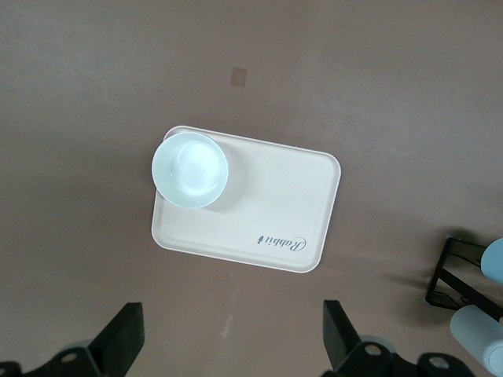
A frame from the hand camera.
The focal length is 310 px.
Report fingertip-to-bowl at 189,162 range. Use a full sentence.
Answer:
The gap from the gripper tips to the bowl at 189,162 is around 377mm.
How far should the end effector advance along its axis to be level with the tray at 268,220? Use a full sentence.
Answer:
For the fingertips to be even with the tray at 268,220, the arm must advance 380mm.
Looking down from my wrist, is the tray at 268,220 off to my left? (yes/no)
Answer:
No.
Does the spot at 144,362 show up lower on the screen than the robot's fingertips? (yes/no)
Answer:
Yes.
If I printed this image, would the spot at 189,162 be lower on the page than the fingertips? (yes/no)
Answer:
No.
